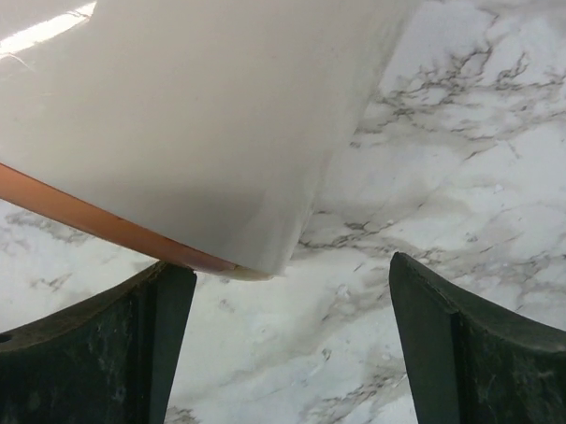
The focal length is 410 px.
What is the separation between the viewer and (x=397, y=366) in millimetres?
275

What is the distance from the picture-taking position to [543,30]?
29.0 cm

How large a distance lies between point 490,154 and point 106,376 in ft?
0.926

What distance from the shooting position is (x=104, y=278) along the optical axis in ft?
1.039

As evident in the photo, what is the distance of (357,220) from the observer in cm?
29.3

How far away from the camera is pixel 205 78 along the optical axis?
0.345 feet

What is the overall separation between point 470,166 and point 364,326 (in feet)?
0.451

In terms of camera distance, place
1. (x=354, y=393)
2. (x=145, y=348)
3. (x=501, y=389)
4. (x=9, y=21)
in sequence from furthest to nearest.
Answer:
(x=354, y=393) > (x=145, y=348) > (x=9, y=21) > (x=501, y=389)

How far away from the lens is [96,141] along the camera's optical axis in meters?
0.097

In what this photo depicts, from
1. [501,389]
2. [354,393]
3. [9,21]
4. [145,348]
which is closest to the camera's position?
[501,389]

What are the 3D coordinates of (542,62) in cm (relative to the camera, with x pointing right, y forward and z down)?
(19.2, 28.7, -11.1)

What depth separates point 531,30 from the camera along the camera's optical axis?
29.2 cm

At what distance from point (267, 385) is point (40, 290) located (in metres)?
0.191

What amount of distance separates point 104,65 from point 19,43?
0.017 meters

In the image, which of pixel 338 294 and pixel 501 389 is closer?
pixel 501 389

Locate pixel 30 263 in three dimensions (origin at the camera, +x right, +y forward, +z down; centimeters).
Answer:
(-19.9, 32.8, 4.1)

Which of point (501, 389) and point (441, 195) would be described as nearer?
point (501, 389)

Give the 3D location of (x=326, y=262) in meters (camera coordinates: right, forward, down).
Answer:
(0.032, 0.292, 0.037)

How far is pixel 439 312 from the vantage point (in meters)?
0.091

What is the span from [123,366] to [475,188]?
10.29 inches

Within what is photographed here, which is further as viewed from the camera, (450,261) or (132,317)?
(450,261)

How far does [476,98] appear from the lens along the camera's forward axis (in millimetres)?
291

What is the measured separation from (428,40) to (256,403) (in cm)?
29.7
